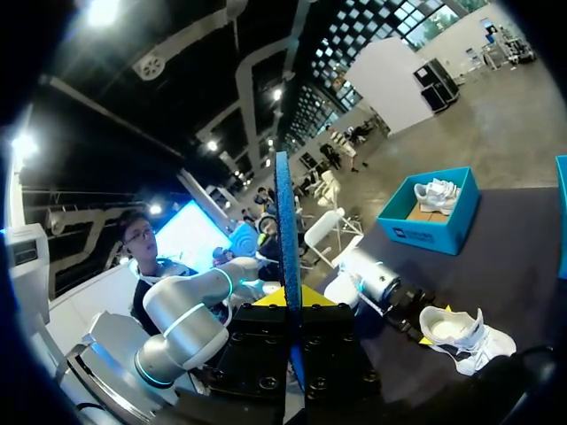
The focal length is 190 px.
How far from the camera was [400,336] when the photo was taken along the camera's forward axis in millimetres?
390

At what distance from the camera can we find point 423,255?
556 mm

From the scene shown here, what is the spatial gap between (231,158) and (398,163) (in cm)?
589.8

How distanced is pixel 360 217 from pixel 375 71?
4.627 meters

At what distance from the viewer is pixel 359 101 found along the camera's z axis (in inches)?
221.97

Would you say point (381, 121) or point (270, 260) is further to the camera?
point (381, 121)

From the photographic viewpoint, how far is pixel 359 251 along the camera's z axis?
538 mm

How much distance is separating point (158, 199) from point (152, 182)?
724 millimetres

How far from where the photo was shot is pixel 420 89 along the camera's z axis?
3.419 m

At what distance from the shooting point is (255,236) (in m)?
3.184

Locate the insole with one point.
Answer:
(286, 266)

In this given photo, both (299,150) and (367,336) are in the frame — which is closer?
(367,336)

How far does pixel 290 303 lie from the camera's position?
89mm

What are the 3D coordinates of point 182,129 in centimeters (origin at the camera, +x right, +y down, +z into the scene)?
(-348.9, -269.6, 448.0)

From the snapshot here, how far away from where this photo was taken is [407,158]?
3202mm

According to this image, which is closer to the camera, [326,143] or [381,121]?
[381,121]

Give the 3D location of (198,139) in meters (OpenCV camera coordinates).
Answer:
(-3.288, -2.627, 5.257)

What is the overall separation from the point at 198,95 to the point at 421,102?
6389 millimetres
